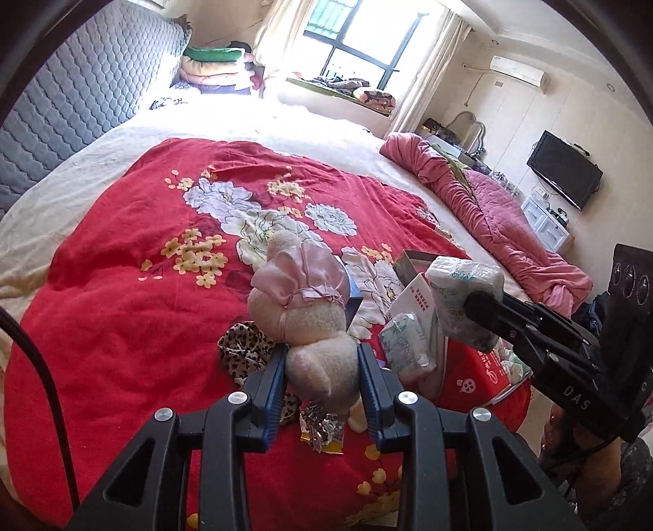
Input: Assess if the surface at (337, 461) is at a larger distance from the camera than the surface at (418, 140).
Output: No
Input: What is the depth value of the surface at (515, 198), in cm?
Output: 191.4 cm
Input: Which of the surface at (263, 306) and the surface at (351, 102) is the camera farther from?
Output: The surface at (351, 102)
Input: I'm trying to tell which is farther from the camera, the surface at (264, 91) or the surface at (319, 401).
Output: The surface at (264, 91)
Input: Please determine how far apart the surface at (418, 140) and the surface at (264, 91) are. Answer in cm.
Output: 176.6 cm
